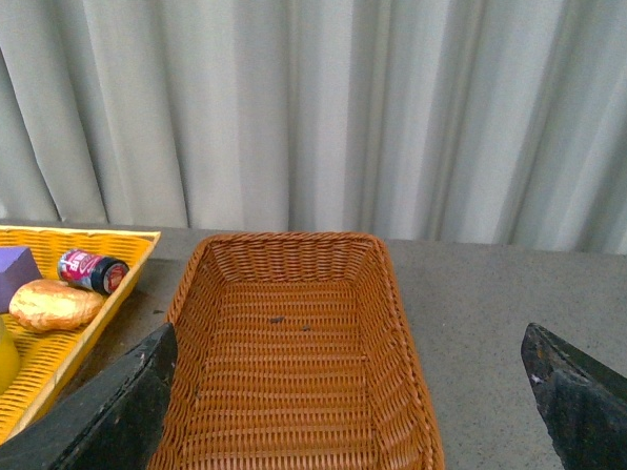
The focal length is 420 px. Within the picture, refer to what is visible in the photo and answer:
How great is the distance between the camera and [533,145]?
624 millimetres

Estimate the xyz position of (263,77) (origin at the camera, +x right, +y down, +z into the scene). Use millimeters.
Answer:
(-69, -218, 577)

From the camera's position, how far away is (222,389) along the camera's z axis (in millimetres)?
407

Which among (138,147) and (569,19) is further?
(138,147)

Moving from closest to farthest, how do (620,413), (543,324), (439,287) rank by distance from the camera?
(620,413) → (543,324) → (439,287)

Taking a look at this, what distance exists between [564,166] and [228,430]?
59.4cm

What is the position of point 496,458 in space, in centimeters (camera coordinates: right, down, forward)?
(16.0, 19.7, 36.5)

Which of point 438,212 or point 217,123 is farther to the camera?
point 438,212

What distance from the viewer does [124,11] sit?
1.724 feet

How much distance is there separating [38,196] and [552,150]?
0.837 metres

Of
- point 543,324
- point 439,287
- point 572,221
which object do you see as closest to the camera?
point 543,324

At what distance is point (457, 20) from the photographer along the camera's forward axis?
0.544 meters

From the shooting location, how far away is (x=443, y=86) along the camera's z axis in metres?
0.584

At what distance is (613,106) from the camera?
1.849ft

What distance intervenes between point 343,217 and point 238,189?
0.578ft

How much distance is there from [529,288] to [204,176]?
0.516m

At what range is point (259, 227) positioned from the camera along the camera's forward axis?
709mm

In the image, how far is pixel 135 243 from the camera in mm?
568

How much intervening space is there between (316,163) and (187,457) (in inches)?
17.61

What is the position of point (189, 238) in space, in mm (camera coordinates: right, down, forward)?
(-205, 5, 692)

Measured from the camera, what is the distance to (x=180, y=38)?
0.576 m

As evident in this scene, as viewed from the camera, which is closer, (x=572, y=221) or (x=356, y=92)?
(x=356, y=92)

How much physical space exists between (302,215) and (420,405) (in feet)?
1.417
